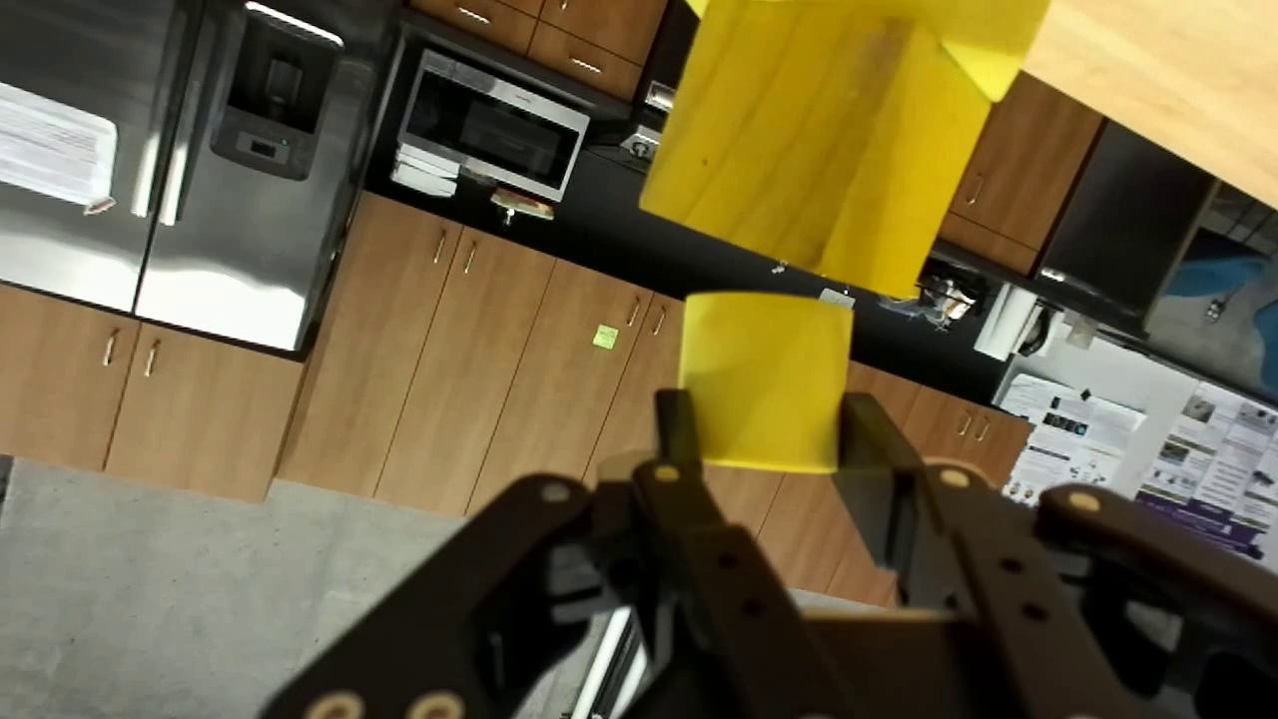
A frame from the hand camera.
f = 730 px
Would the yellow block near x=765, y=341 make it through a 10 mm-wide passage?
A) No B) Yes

A)

